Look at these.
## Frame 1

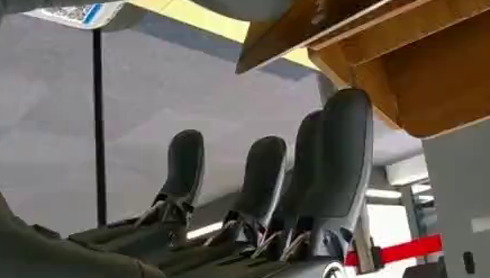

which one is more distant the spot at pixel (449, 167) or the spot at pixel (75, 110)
The spot at pixel (75, 110).
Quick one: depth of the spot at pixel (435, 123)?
0.18 m.
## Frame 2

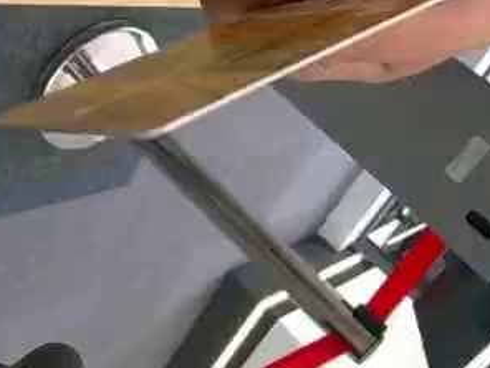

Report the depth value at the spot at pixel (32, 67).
1.47 m.
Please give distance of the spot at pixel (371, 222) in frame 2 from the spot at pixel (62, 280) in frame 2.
1.71 m.
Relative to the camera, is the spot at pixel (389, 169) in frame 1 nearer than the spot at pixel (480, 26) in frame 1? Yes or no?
No.
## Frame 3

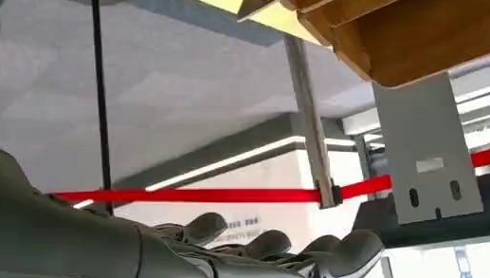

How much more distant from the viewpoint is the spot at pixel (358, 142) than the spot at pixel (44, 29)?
1.66 m.
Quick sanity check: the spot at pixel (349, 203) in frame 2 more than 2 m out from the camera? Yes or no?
Yes.
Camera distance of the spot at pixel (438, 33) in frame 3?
0.18 m.
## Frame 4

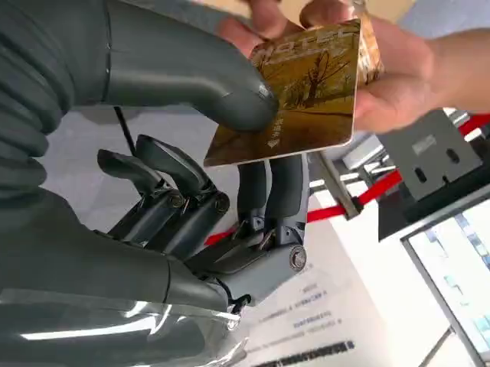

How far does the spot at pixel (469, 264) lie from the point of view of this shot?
3.13 m.
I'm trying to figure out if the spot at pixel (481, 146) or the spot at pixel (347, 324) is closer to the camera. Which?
The spot at pixel (481, 146).
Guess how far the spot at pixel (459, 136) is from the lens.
0.83 m.
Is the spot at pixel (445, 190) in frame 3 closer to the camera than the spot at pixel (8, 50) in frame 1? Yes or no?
Yes.
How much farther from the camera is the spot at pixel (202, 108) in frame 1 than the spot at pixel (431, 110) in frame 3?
1.33 m.
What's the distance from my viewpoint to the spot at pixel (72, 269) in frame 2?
2.20 m.
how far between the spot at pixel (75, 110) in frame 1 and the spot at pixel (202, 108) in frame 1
0.56 m.
